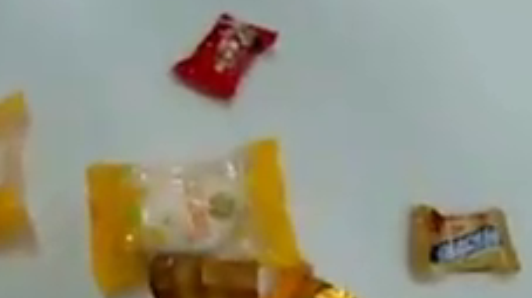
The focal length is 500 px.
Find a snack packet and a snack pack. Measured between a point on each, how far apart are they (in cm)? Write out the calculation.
Snack packet: at (221, 207), depth ≈ 16.5 cm
Snack pack: at (448, 242), depth ≈ 16.1 cm
Gap across the image ≈ 8.3 cm
Depth gap = 16.5 - 16.1 = 0.4 cm
Distance = √(gap across the image² + depth gap²) = √(8.3² + 0.4²) = 8.3 cm
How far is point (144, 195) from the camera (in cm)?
16.8
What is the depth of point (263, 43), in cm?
21.7
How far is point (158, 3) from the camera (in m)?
0.251
